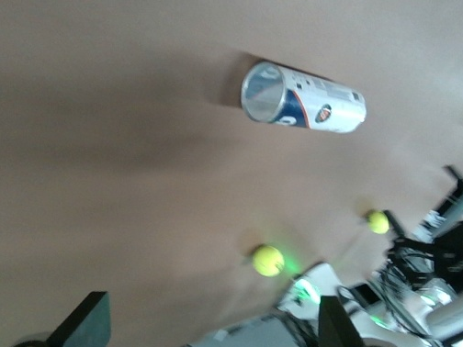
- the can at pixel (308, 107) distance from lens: 18 inches
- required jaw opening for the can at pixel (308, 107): 3 inches
